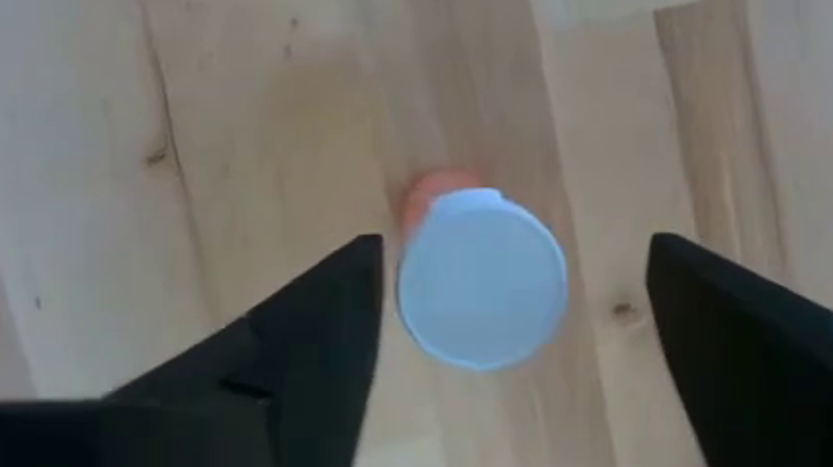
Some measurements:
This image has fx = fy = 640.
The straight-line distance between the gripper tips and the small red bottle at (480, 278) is 1.4 centimetres.
